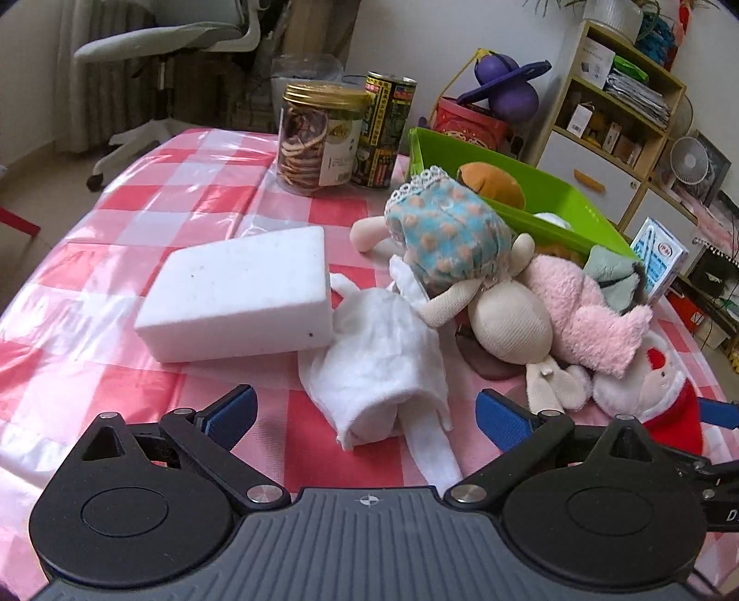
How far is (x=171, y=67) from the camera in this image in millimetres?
1031

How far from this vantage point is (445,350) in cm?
21.8

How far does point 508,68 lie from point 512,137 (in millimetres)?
311

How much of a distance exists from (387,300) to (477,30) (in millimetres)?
1310

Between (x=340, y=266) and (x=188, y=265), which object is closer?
(x=188, y=265)

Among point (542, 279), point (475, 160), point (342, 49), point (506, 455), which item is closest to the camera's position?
point (506, 455)

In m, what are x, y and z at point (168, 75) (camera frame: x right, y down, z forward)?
(-0.870, -1.030, 1.046)

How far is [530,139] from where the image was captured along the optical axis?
1.03m

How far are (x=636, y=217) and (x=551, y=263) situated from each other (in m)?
1.08

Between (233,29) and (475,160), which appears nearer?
(475,160)

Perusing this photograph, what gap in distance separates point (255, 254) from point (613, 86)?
1143 mm

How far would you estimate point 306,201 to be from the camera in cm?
31.9

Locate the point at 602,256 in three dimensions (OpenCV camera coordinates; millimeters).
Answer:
(184, -44, 225)

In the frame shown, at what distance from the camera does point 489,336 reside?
0.637 feet

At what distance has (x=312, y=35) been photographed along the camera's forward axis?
1.01 metres

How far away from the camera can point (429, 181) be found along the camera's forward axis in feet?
0.69

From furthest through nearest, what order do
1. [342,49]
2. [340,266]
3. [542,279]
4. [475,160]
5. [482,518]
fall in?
[342,49], [475,160], [340,266], [542,279], [482,518]

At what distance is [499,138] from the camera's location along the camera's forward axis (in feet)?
3.29

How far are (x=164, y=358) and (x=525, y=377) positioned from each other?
0.715ft

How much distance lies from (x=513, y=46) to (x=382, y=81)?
3.562 feet

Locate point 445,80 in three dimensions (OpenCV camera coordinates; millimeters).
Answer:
(295, -881, 1079)

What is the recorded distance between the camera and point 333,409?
14.6 cm

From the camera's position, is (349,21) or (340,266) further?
(349,21)
